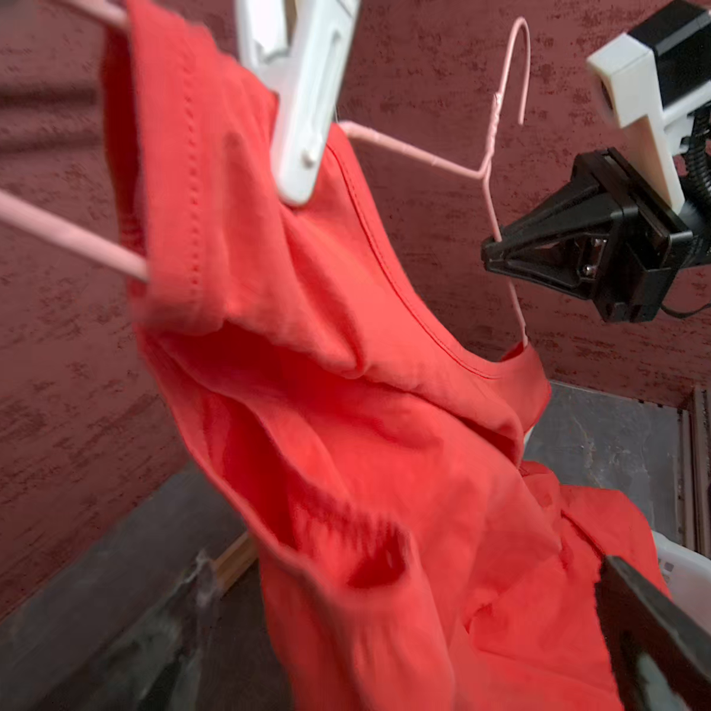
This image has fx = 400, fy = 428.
Is the white clothespin at (298, 70) within a radius of 200 millimeters around the gripper fingertips? yes
In this picture, the white basket at (705, 593) is left of the gripper or right? Tell me briefly. Right!
How far away does the white basket at (705, 593) sit from the point where this was shot (millimetres)? Tell me briefly. That's 356 millimeters.
tell me up or down in the wrist image to point at the white basket at (705, 593)
Tell me briefly. Camera frame says down.
